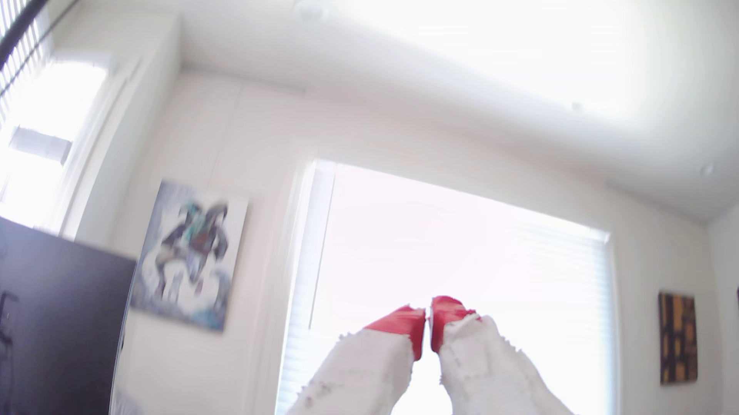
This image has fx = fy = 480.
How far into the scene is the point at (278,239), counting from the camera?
241 centimetres
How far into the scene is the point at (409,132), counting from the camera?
285 centimetres
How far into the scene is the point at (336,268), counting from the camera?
242 centimetres
